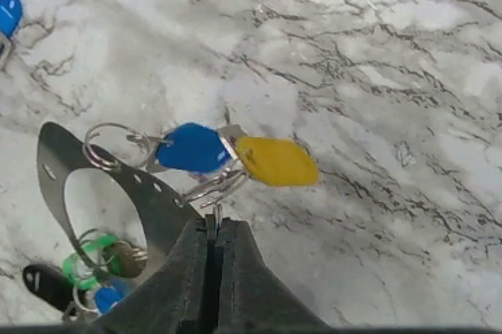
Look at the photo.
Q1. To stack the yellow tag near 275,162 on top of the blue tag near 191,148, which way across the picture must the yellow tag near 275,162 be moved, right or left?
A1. left

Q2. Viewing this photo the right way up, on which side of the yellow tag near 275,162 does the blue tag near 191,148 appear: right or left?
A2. left

